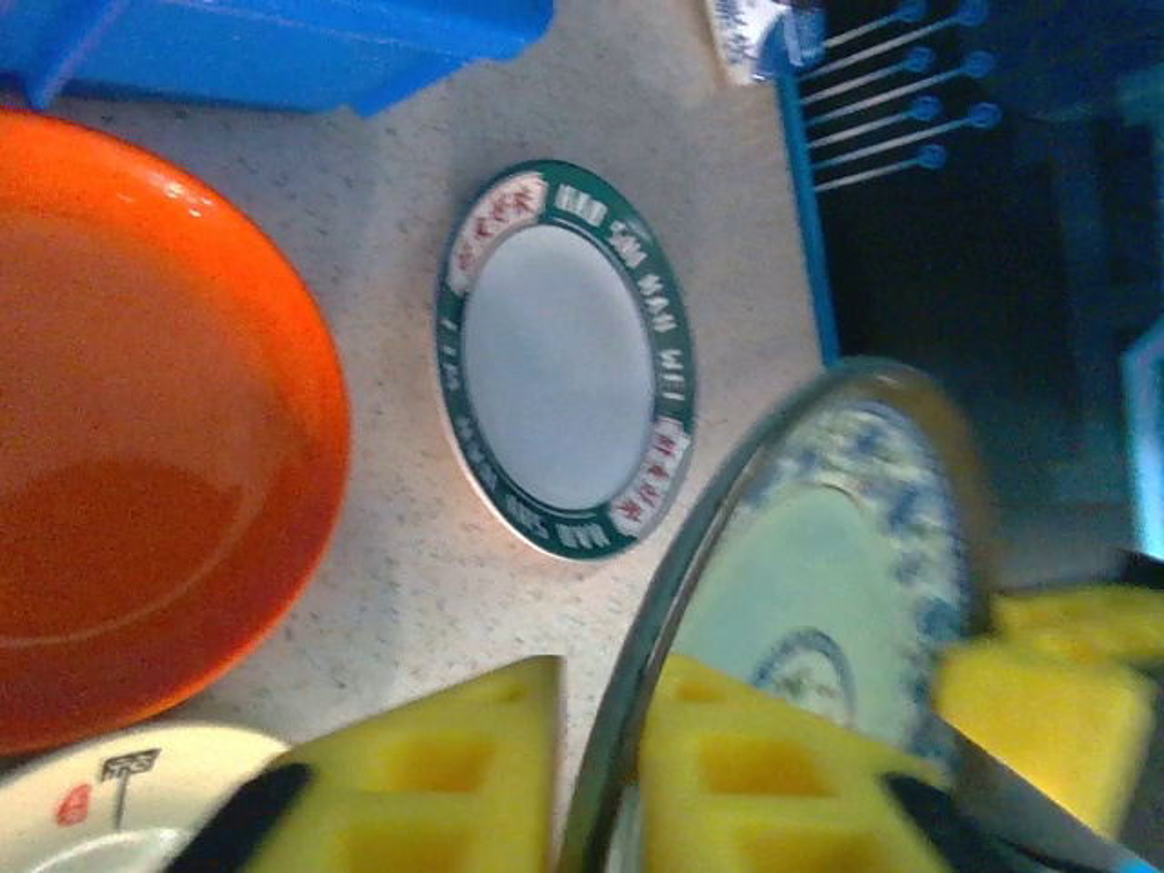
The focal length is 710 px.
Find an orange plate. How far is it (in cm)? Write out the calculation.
Location: (175, 437)
Edges: (174, 170), (174, 702)
Size in the image = 702 - 170 = 532 px
Real size ~ 14.2 cm
Distance = focal length * real size / size in the image = 710 * 14.2 / 532 = 19.0 cm
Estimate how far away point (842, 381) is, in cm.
11.6
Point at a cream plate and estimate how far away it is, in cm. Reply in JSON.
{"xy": [111, 804], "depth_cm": 18.5}
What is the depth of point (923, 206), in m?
0.569
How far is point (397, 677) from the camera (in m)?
0.257
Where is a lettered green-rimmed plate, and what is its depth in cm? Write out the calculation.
Location: (564, 337)
Edges: (537, 163), (593, 557)
Size in the image = sqrt((593 - 537)**2 + (557 - 163)**2) = 398 px
Real size ~ 17.5 cm
Distance = focal length * real size / size in the image = 710 * 17.5 / 398 = 31.2 cm
